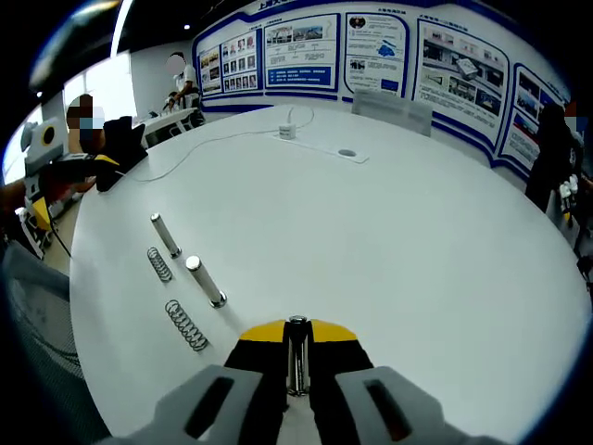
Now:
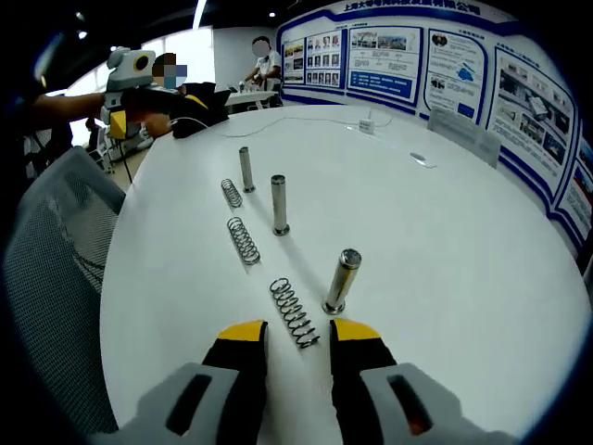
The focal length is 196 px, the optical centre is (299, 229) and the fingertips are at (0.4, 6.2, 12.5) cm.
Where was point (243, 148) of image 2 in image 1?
[155, 217]
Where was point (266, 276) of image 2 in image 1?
[220, 357]
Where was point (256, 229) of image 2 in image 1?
[194, 306]
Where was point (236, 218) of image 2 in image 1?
[172, 301]
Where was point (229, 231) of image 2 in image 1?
[169, 316]
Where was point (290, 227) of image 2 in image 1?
[225, 296]
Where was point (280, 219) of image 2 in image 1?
[212, 292]
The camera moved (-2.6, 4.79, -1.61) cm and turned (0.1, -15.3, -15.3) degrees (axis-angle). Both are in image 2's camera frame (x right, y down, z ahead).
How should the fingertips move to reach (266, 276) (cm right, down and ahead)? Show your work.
Same point in image 1: (220, 357)
Lens distortion: too large to triangulate
Depth ~ 15.3 cm
Right of the camera ~ -2.7 cm
Down from the camera ~ 3.8 cm
Offset = (right, down, depth) - fingertips = (-2.7, 3.8, 15.3) - (0.4, 6.2, 12.5) = (-3.1, -2.4, 2.8) cm
Would the fingertips close on that exact spot? no
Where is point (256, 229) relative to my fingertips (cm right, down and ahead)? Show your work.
Same point in image 1: (194, 306)
Lens distortion: too large to triangulate
Depth ~ 19.2 cm
Right of the camera ~ -4.4 cm
Down from the camera ~ 0.0 cm
Offset = (right, down, depth) - fingertips = (-4.4, 0.0, 19.2) - (0.4, 6.2, 12.5) = (-4.8, -6.2, 6.7) cm
Would the fingertips close on that exact spot? no
